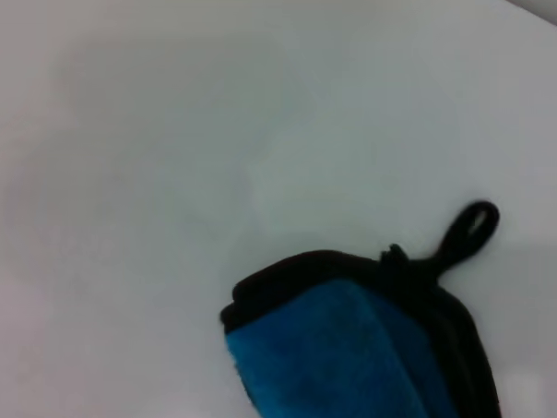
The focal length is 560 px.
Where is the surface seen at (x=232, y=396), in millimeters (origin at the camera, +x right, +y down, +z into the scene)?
(-17, 71, 213)

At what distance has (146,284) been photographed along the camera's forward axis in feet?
0.74

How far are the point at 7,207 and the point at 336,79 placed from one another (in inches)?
6.06

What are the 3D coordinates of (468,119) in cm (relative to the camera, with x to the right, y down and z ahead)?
(8.8, -4.2, 25.9)

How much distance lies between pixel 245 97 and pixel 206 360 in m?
0.12

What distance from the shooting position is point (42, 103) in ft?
0.83

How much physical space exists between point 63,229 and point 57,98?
62 mm

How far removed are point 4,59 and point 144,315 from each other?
0.14 meters

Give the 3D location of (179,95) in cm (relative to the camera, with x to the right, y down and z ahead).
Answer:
(-4.5, -5.2, 25.7)

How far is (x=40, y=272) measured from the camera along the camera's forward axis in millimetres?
226

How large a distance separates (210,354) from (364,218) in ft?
0.28

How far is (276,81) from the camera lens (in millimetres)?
262

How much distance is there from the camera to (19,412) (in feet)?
0.68

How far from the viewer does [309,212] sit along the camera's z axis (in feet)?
0.79

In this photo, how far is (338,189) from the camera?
0.802 ft

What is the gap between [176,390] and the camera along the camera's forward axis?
212 mm

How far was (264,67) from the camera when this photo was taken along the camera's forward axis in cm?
26.4

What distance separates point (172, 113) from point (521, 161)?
0.522 feet
